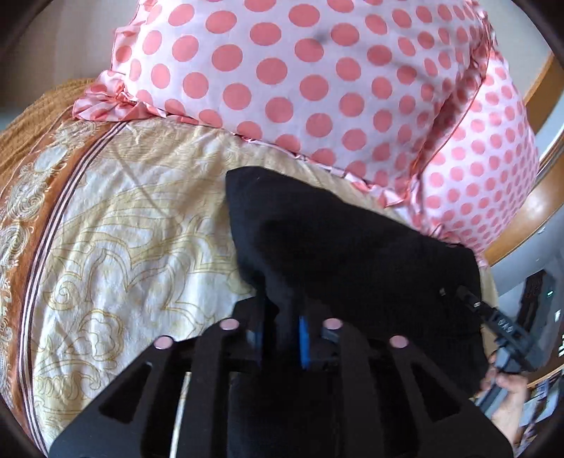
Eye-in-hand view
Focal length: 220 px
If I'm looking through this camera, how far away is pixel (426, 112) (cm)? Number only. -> 20.6
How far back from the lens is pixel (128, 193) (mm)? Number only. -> 128
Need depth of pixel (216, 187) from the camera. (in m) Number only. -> 0.166
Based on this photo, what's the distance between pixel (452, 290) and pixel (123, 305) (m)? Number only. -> 0.298
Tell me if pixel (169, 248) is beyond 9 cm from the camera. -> yes
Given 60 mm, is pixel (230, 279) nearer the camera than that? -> no
